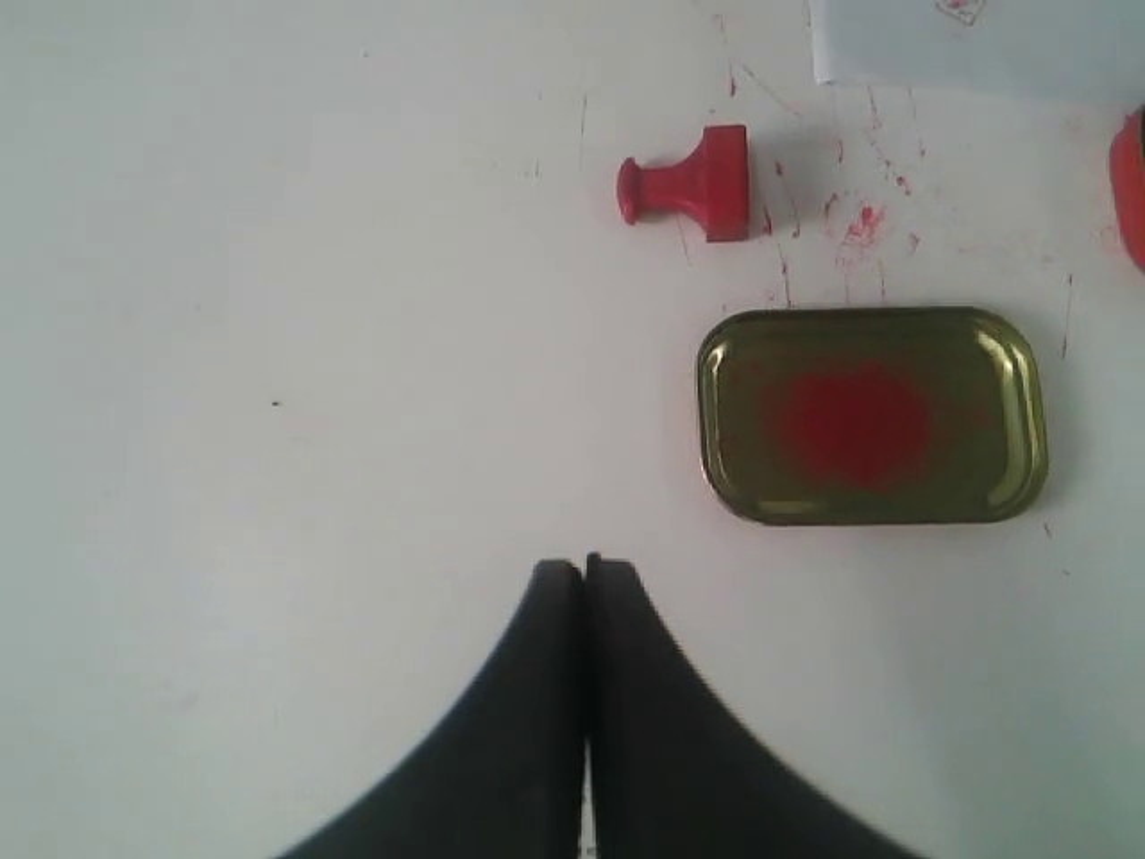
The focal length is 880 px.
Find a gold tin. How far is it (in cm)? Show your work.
Position in the image: (891, 416)
Endpoints: (701, 420), (1042, 412)
Apparent span = sqrt((1042 - 701)^2 + (420 - 412)^2) = 341 px
Actual span: about 13.2 cm
Distance from the camera = focal length * actual span / apparent span = 880 * 13.2 / 341 = 34.1 cm
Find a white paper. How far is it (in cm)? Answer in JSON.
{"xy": [1060, 49], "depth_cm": 39.1}
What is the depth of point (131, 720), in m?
0.318
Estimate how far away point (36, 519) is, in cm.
33.6
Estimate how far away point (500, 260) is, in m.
0.365
